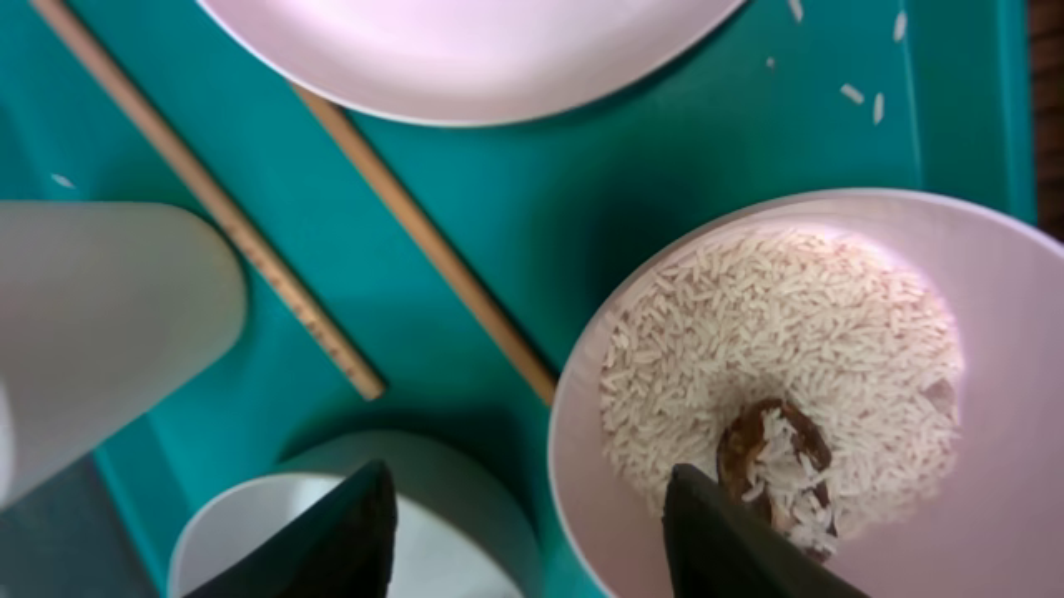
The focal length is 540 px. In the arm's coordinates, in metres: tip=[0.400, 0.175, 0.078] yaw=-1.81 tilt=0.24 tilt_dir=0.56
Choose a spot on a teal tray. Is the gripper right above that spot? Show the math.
Teal tray: pixel (559, 196)
Where the gripper would land: (553, 403)
Error right in the image ≈ -0.005 m
Error up in the image ≈ 0.045 m
Image right, in the arm's axes = (cos(yaw), sin(yaw)) = (cos(-1.81), sin(-1.81)) = (-0.237, -0.972)
Image up, in the arm's axes = (-sin(yaw), cos(yaw)) = (0.972, -0.237)
Move = error right × image right + error up × image up = -0.005 × (-0.237, -0.972) + 0.045 × (0.972, -0.237) = (0.045, -0.006) m
Goal = tip + move = (0.400, 0.175) + (0.045, -0.006) = (0.445, 0.169) m
Length of the move = √(0.045² + (-0.006)²) = 0.045 m
Lined up (within 0.02 m)? 0.045 ≥ 0.02, so no
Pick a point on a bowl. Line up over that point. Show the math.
Bowl: pixel (976, 545)
Where the gripper would land: (553, 403)
Error right in the image ≈ 0.107 m
Error up in the image ≈ -0.038 m
Image right, in the arm's axes = (cos(yaw), sin(yaw)) = (cos(-1.81), sin(-1.81)) = (-0.237, -0.972)
Image up, in the arm's axes = (-sin(yaw), cos(yaw)) = (0.972, -0.237)
Move = error right × image right + error up × image up = 0.107 × (-0.237, -0.972) + (-0.038) × (0.972, -0.237) = (-0.062, -0.095) m
Goal = tip + move = (0.400, 0.175) + (-0.062, -0.095) = (0.338, 0.080) m
Length of the move = √((-0.062)² + (-0.095)²) = 0.113 m
Already lined up (within 0.02 m)? 0.113 ≥ 0.02, so no
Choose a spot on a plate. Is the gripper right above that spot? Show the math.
Plate: pixel (453, 63)
Where the gripper would land: (553, 403)
Error right in the image ≈ -0.034 m
Error up in the image ≈ 0.082 m
Image right, in the arm's axes = (cos(yaw), sin(yaw)) = (cos(-1.81), sin(-1.81)) = (-0.237, -0.972)
Image up, in the arm's axes = (-sin(yaw), cos(yaw)) = (0.972, -0.237)
Move = error right × image right + error up × image up = -0.034 × (-0.237, -0.972) + 0.082 × (0.972, -0.237) = (0.088, 0.014) m
Goal = tip + move = (0.400, 0.175) + (0.088, 0.014) = (0.488, 0.189) m
Length of the move = √(0.088² + 0.014²) = 0.089 m
Lined up (within 0.02 m)? 0.089 ≥ 0.02, so no
